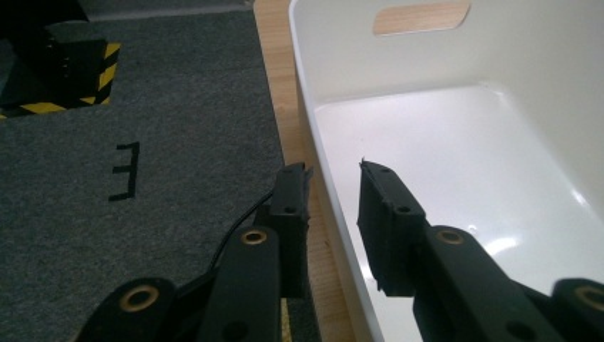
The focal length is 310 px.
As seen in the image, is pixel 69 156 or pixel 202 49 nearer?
pixel 69 156

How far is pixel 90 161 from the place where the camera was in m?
0.933

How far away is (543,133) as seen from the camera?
0.234 m

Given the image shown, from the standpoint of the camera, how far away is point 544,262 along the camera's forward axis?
0.630 ft

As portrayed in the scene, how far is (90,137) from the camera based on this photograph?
38.46 inches

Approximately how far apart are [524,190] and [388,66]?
13.4 cm

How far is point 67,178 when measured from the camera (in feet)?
2.957

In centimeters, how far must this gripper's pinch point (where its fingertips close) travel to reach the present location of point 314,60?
13.7

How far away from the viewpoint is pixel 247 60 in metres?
1.178

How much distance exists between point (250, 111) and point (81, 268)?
25.53 inches

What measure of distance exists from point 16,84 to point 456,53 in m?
1.400

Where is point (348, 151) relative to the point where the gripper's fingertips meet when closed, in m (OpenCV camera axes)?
(0.024, -0.022, 0.119)

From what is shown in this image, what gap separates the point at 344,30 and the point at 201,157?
822 mm

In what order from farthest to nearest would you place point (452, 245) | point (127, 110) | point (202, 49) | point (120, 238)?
point (202, 49)
point (127, 110)
point (120, 238)
point (452, 245)

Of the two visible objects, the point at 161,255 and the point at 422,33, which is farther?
the point at 161,255

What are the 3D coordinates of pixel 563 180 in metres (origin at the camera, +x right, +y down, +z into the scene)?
(0.189, 0.007, 0.222)

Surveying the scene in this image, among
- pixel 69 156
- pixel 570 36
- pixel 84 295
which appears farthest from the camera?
pixel 69 156

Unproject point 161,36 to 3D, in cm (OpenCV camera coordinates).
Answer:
(-57.0, -54.2, 123.8)

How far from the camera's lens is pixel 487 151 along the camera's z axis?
234mm

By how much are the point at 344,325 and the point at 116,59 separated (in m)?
1.334

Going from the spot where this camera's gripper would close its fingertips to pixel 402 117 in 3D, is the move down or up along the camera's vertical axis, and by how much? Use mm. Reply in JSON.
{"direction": "up", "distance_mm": 51}

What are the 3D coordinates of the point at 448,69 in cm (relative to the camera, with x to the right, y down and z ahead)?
(12.1, -8.5, 25.6)

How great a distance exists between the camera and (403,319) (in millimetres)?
171

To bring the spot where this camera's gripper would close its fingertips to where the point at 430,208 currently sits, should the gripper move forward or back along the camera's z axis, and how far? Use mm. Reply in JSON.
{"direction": "forward", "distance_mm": 96}

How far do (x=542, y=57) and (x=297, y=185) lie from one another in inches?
9.33

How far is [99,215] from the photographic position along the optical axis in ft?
2.780

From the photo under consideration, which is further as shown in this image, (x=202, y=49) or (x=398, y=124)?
(x=202, y=49)
